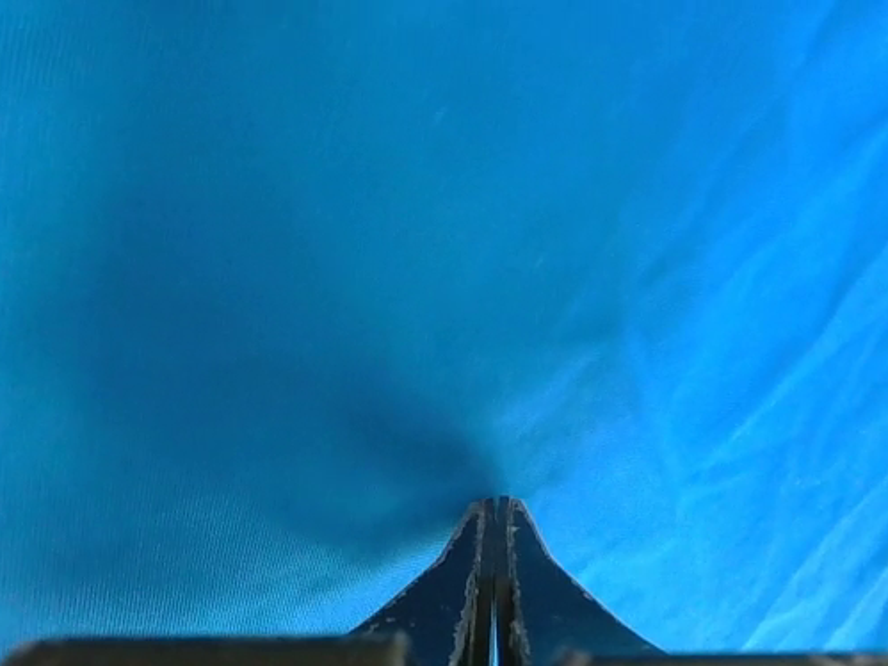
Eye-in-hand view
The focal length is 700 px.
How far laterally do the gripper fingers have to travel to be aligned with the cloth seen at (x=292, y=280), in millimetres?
left: 31
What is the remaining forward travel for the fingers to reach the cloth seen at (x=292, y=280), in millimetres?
7
